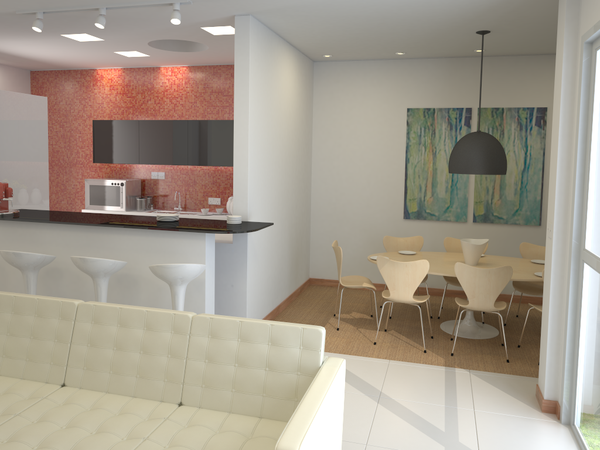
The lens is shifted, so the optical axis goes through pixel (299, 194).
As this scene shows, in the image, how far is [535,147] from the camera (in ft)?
21.6

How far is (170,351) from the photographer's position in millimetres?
3005

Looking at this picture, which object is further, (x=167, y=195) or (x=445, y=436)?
(x=167, y=195)

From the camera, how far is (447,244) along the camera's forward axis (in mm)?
6376

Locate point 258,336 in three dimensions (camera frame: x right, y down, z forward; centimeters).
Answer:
(-23, 79, 289)

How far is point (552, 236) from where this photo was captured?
12.3 feet

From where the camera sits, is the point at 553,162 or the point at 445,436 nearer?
the point at 445,436

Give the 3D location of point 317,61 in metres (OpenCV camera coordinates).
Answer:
(0.24, -1.88, 7.31)

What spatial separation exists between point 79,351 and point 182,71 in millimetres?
5517

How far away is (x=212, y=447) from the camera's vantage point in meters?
2.52

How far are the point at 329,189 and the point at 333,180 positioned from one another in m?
0.15

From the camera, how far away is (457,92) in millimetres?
6822

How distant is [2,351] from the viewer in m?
3.29

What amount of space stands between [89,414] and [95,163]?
245 inches

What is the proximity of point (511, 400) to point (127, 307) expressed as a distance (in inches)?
117

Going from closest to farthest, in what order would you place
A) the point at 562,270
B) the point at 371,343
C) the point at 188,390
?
the point at 188,390 → the point at 562,270 → the point at 371,343

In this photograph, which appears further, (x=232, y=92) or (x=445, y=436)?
(x=232, y=92)

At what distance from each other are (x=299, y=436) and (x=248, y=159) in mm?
3270

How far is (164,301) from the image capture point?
15.3 feet

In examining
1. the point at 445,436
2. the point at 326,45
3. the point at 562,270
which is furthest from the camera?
the point at 326,45

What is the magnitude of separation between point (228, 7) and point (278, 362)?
10.8 ft

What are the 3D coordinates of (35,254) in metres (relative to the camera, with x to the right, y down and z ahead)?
(-2.25, 0.51, 4.42)

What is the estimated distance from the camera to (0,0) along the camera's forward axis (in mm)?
4629
